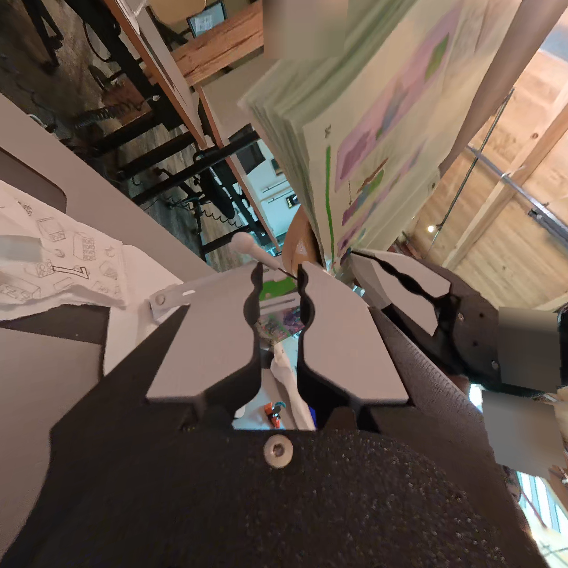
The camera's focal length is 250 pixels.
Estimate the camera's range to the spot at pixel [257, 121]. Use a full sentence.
From the viewpoint of this photo, the spot at pixel [257, 121] is 0.079 meters away.

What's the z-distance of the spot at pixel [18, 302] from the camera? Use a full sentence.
In camera coordinates, the spot at pixel [18, 302] has a depth of 0.138 meters.

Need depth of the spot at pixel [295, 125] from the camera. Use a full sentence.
The distance between the lens and the spot at pixel [295, 125] is 0.070 meters.

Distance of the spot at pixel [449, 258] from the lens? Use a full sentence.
From the viewpoint of this photo, the spot at pixel [449, 258] is 4.109 meters away.

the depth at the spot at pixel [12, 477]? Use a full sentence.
The distance between the lens and the spot at pixel [12, 477] is 0.113 meters.

